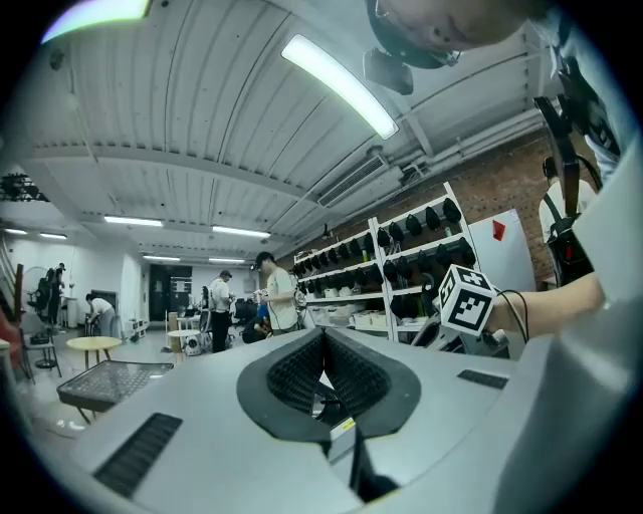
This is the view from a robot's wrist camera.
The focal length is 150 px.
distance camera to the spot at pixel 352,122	1.5 m
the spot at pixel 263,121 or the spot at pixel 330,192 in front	The spot at pixel 263,121
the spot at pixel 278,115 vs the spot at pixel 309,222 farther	The spot at pixel 309,222
